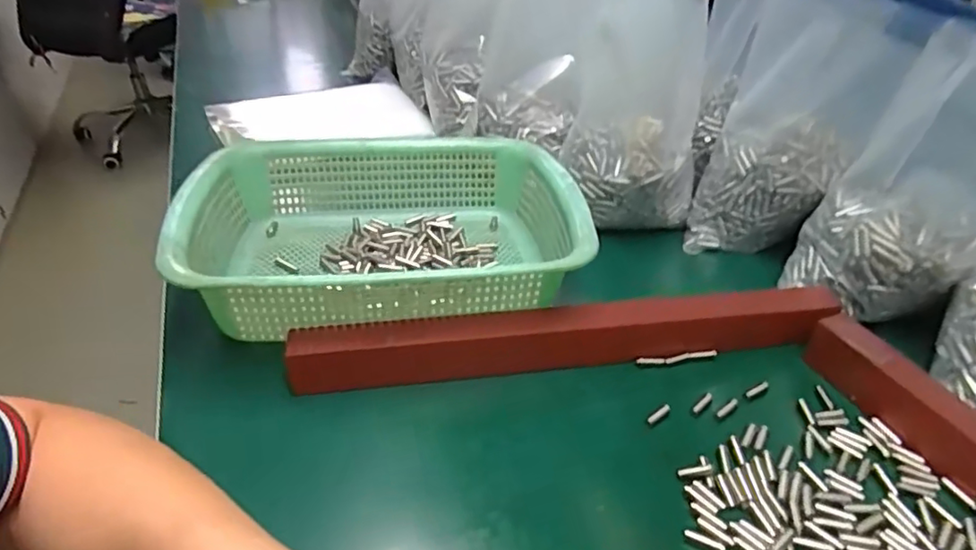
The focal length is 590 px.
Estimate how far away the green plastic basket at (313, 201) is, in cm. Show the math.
Endpoints: (157, 244), (597, 232)
True size ≈ 36.1 cm
Size in pixels = sqrt((597 - 157)^2 + (244 - 232)^2) = 440 px
Distance from the camera = focal length * true size / size in pixels = 590 * 36.1 / 440 = 48.4 cm
